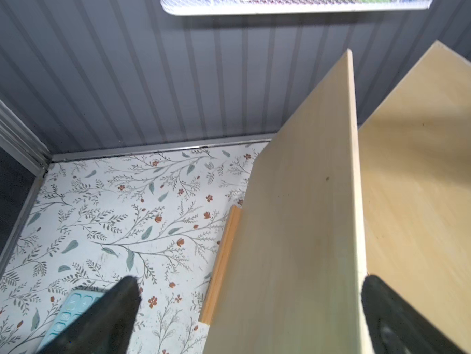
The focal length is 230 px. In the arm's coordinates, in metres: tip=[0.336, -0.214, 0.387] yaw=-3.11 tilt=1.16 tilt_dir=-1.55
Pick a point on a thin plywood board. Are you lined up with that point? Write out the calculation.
Thin plywood board: at (461, 257)
Spot straight below the gripper: (243, 331)
Gap right in the image ≈ 0.264 m
Gap up in the image ≈ 0.068 m
Image right, in the arm's axes = (cos(yaw), sin(yaw)) = (cos(-3.11), sin(-3.11)) = (-1.000, -0.032)
Image up, in the arm's axes = (-sin(yaw), cos(yaw)) = (0.032, -1.000)
Move = gap right × image right + gap up × image up = 0.264 × (-1.000, -0.032) + 0.068 × (0.032, -1.000) = (-0.262, -0.076) m
Target = tip + move = (0.336, -0.214) + (-0.262, -0.076) = (0.074, -0.290) m
Distance to move = √((-0.262)² + (-0.076)²) = 0.273 m
Lined up (within 0.02 m)? 0.273 ≥ 0.02, so no
